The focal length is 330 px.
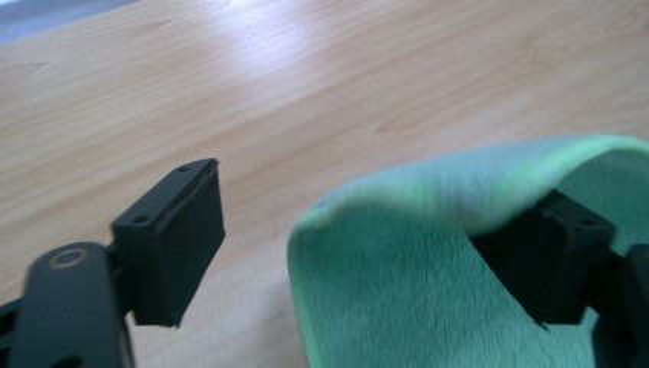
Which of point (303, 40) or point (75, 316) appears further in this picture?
point (303, 40)

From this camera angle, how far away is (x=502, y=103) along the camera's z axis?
209mm

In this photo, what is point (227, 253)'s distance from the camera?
16.7 centimetres

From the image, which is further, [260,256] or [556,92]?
[556,92]

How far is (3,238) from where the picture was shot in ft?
0.572

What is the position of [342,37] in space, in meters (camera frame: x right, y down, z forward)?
(0.013, -0.108, 0.244)

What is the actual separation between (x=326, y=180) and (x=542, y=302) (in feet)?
0.405

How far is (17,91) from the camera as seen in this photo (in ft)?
0.744

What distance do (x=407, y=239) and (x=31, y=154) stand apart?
0.227 m

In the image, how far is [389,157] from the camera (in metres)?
0.192

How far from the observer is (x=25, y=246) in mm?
172

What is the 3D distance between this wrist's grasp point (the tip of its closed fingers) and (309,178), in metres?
0.076

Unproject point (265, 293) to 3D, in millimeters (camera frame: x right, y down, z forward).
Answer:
(-28, 52, 157)

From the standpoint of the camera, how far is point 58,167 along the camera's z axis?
0.640 ft

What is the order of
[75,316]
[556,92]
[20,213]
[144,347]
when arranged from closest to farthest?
[75,316], [144,347], [20,213], [556,92]

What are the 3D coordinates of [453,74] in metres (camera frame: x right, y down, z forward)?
(0.087, -0.074, 0.223)

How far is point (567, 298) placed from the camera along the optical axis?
74mm

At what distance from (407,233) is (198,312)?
4.12 inches

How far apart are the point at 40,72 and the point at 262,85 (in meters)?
0.162

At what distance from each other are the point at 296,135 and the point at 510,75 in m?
0.149

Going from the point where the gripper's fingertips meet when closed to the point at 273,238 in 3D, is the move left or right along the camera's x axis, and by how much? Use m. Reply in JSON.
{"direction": "left", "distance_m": 0.036}

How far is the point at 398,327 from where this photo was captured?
0.143 meters

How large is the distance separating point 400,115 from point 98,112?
0.639ft

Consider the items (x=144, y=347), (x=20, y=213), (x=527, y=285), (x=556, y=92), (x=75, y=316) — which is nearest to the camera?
(x=75, y=316)

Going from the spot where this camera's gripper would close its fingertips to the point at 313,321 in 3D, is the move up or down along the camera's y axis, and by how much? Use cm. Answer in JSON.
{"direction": "down", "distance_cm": 5.0}

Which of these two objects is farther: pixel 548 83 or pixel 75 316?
pixel 548 83

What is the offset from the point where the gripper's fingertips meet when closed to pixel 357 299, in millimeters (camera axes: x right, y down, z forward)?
(5, 44, 35)
